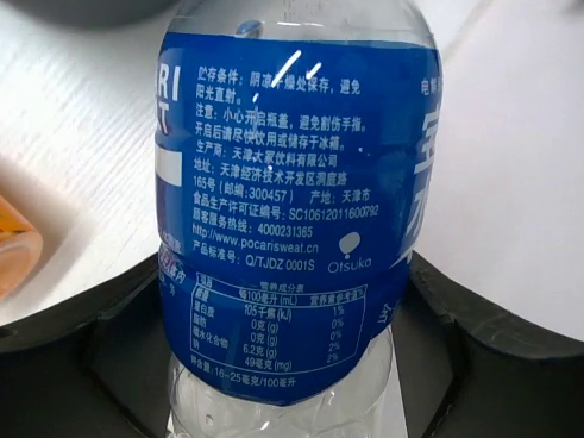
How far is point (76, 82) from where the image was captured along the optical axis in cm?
27.1

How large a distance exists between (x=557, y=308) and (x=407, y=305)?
0.281 m

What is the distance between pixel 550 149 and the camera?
12.55 inches

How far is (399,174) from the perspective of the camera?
86 mm

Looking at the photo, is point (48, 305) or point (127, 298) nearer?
point (127, 298)

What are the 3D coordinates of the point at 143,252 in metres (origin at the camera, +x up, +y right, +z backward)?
(-0.021, -0.091, -0.290)

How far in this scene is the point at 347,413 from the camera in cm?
11.1

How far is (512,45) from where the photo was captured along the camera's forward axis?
0.305m

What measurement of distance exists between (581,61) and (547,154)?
6.9cm

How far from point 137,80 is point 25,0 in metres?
0.074

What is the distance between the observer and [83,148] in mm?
277

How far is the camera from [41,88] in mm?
269

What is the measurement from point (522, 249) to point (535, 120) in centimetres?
9.0

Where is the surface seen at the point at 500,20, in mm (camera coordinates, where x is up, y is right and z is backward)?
(133, 140, -302)

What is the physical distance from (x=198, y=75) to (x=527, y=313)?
0.328 m

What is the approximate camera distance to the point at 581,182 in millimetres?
326

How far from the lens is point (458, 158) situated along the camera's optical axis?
31.0cm

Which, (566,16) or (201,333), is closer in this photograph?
(201,333)

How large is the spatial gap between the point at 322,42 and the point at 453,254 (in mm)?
270

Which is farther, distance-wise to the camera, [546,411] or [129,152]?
[129,152]

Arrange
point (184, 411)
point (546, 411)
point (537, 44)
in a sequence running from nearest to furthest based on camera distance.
point (546, 411), point (184, 411), point (537, 44)

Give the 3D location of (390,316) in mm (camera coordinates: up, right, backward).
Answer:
(-21, 22, -104)

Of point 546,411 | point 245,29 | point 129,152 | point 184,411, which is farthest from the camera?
point 129,152
